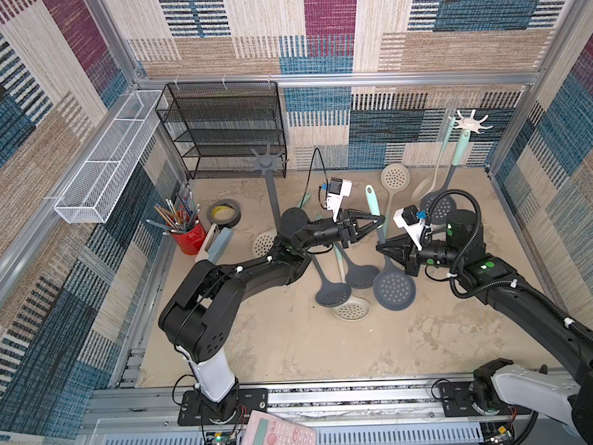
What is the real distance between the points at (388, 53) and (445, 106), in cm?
28.4
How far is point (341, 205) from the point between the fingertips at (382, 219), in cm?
10.1
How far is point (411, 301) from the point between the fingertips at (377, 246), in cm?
15.8
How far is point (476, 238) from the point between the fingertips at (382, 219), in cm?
19.6
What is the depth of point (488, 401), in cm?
67.1
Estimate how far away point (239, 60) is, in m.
0.921
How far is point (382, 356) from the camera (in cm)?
82.3
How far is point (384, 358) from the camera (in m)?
0.817
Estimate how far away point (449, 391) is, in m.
0.757
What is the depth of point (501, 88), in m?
1.013
